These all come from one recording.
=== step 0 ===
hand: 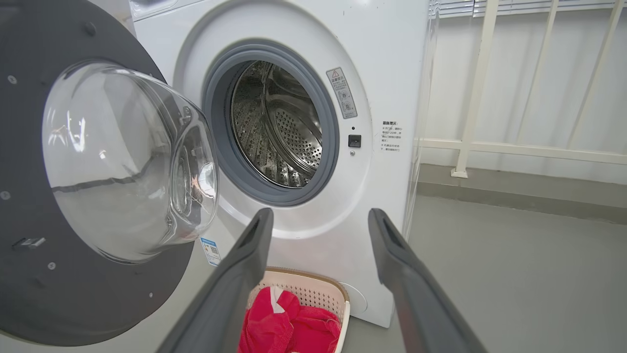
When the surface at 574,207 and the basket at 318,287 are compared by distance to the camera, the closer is the basket at 318,287.
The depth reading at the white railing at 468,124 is 0.977 m.
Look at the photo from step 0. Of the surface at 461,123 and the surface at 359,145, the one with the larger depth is the surface at 461,123.
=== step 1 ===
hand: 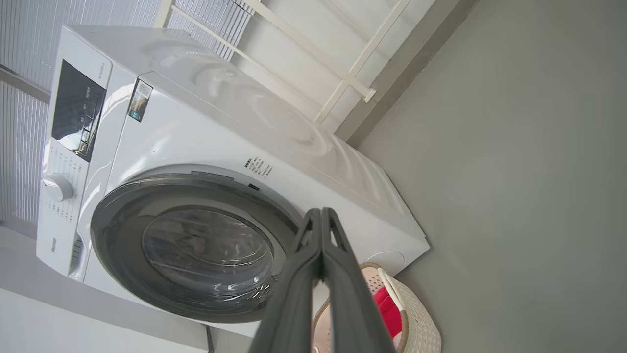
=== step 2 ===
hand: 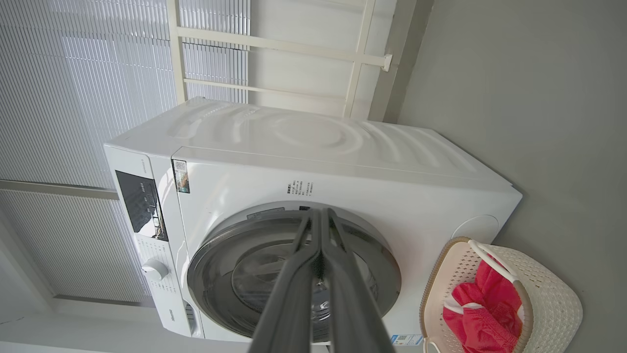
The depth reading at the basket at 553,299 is 0.321 m.
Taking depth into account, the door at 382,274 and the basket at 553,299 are 0.261 m apart.
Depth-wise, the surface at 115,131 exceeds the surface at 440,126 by 0.494 m.
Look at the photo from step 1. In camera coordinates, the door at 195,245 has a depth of 0.561 m.
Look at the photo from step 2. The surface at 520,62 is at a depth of 0.504 m.
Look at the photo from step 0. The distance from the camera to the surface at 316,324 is 0.489 m.
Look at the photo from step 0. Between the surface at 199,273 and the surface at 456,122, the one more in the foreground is the surface at 199,273.
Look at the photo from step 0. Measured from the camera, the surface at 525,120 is 0.937 m away.
